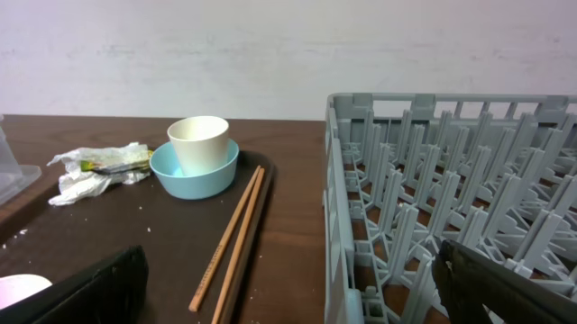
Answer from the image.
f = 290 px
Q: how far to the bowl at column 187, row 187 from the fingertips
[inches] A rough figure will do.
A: Approx. 12 in.
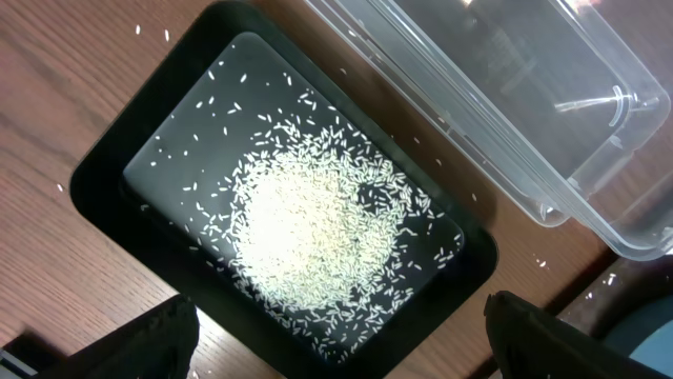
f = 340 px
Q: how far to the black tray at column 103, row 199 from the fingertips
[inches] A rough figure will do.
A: Approx. 9 in.
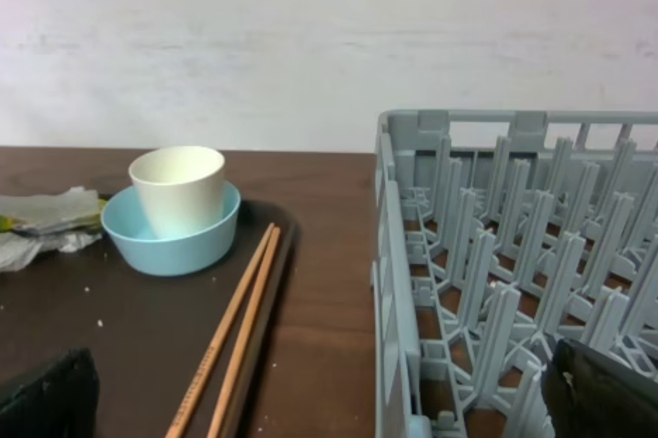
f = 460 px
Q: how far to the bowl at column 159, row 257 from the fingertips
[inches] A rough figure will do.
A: Approx. 12 in.
